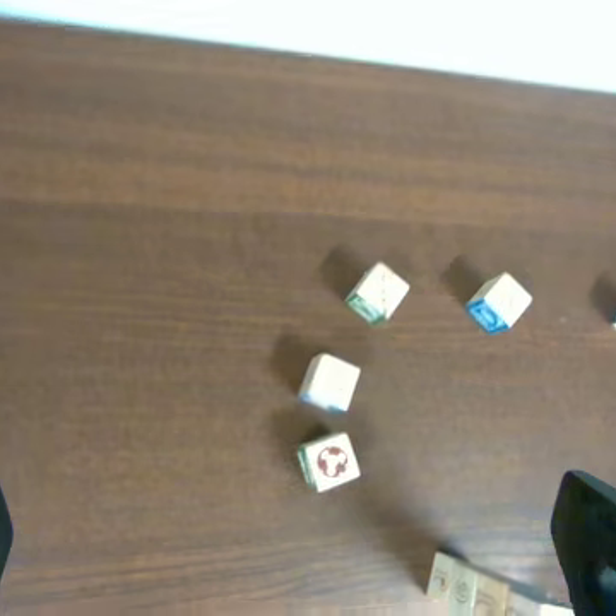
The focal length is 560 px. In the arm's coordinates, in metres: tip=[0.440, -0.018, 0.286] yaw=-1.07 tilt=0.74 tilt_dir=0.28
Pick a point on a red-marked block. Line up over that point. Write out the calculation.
Red-marked block: at (331, 461)
Where the gripper would land: (196, 470)
Gap right in the picture ≈ 0.086 m
Gap up in the picture ≈ 0.008 m
Picture right, in the arm's axes = (cos(yaw), sin(yaw)) = (cos(-1.07), sin(-1.07)) = (0.480, -0.877)
Picture up, in the arm's axes = (-sin(yaw), cos(yaw)) = (0.877, 0.480)
Move = gap right · picture right + gap up · picture up = 0.086 · (0.480, -0.877) + 0.008 · (0.877, 0.480) = (0.048, -0.072) m
Goal = tip + move = (0.440, -0.018) + (0.048, -0.072) = (0.488, -0.090) m
Distance to move = √(0.048² + (-0.072)²) = 0.087 m
Lined up before moving (within 0.02 m)? 0.087 ≥ 0.02, so no
